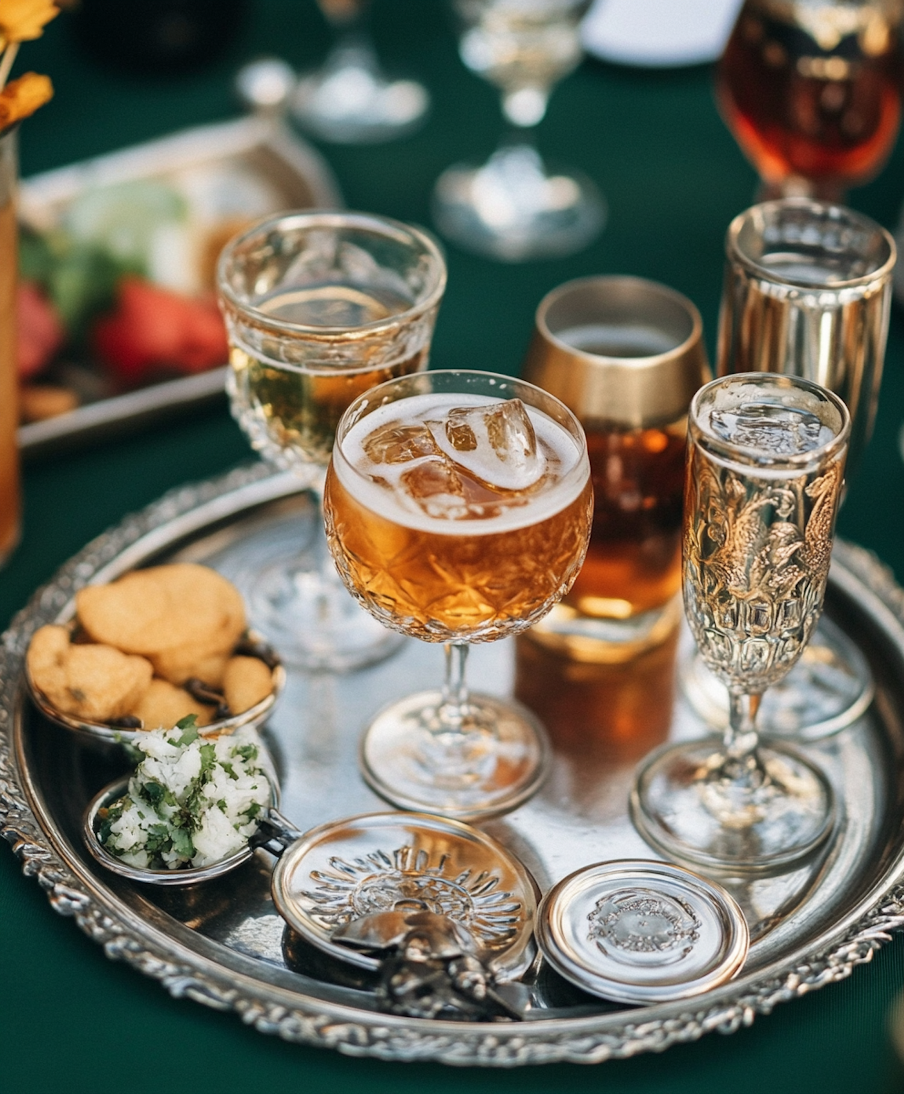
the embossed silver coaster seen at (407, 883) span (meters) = 0.074
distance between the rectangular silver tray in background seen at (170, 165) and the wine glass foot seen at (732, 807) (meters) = 0.418
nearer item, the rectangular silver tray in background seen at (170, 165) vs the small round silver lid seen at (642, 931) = small round silver lid
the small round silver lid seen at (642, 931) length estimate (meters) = 0.058
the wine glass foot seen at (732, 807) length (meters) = 0.061
